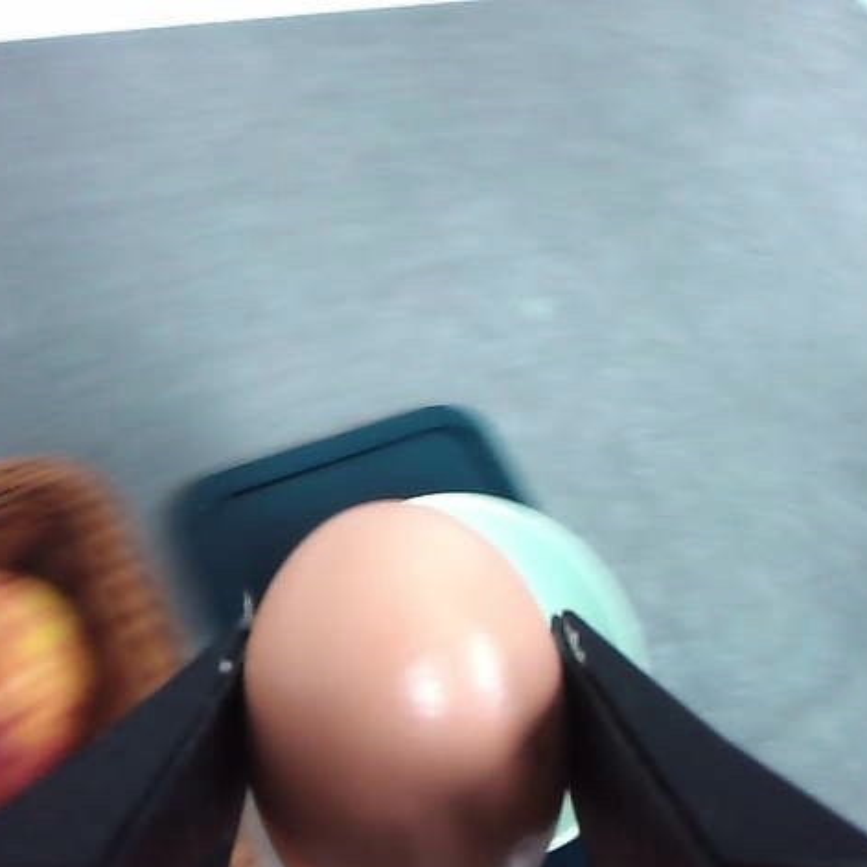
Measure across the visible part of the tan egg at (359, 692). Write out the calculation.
Real span ≈ 3.9 cm
Edges: (245, 692), (560, 692)
Apparent span = 560 − 245 = 315 px
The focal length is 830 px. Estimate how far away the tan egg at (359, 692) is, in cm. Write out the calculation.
Distance from the camera = focal length × real span / apparent span = 830 × 3.9 / 315 = 10.3 cm
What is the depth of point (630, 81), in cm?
66.9
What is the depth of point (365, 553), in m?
0.104
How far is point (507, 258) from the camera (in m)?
0.526
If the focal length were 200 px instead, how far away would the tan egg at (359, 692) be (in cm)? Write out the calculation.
Distance from the camera = focal length × real span / apparent span = 200 × 3.9 / 315 = 2.5 cm
